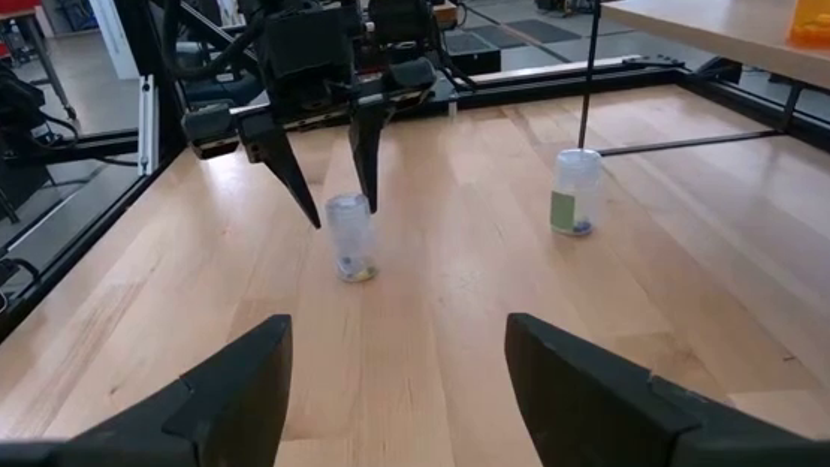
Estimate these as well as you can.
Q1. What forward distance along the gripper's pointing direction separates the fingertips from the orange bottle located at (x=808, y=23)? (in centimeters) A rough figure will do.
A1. Approx. 16 cm.

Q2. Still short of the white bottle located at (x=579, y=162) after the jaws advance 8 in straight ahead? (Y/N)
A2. Y

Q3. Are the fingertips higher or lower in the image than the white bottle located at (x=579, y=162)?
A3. The fingertips are lower in the image.

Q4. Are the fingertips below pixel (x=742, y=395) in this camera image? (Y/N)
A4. N.

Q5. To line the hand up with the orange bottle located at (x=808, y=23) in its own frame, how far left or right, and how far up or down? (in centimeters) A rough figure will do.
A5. Move 21 cm to the right and 8 cm up.

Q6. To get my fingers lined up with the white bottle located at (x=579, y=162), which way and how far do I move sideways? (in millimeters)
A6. Should be 153 mm to the right.

